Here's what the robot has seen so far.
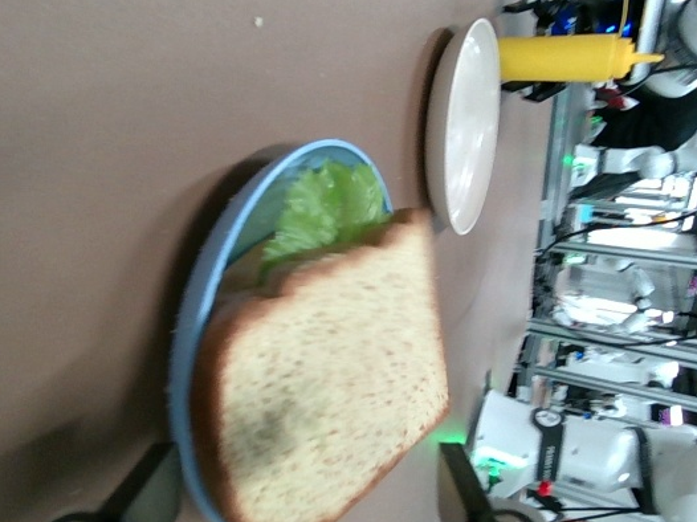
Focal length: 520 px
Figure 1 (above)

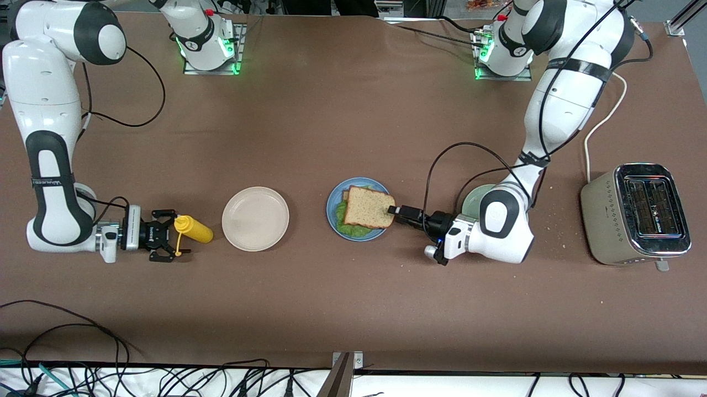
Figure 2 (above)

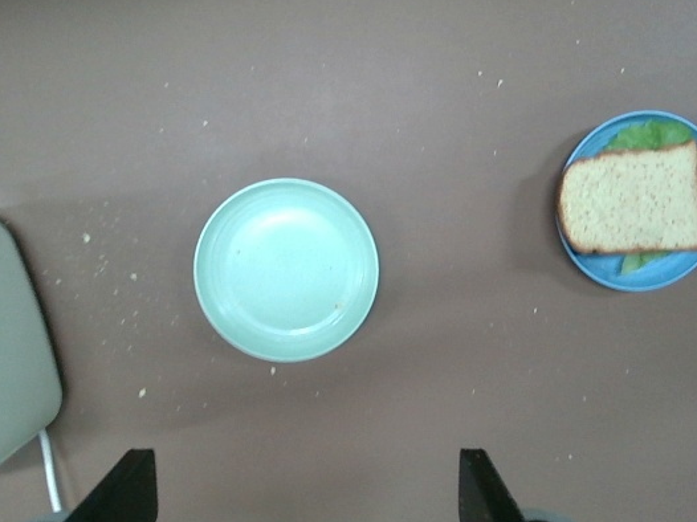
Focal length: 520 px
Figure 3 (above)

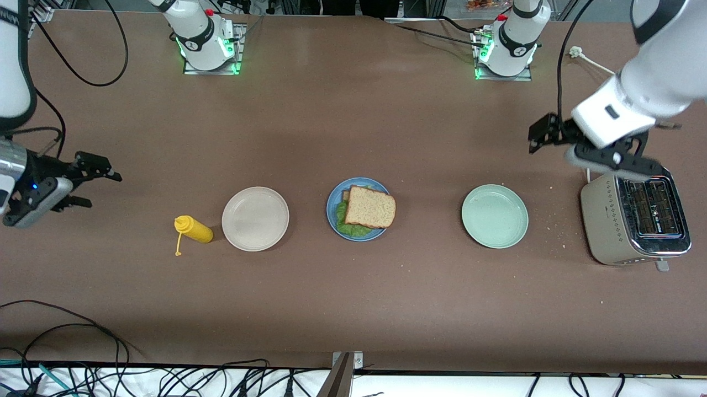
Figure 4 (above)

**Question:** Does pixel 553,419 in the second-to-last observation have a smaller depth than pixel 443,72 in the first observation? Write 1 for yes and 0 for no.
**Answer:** 0

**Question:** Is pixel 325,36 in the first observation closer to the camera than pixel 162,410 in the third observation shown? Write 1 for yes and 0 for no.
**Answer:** 1

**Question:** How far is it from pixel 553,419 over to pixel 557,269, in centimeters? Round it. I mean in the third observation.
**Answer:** About 18cm.

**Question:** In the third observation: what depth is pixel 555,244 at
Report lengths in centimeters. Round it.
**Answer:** About 60cm.

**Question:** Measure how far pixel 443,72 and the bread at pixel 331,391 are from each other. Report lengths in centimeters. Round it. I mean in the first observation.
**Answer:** About 30cm.

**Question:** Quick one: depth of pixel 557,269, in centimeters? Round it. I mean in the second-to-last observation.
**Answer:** About 60cm.

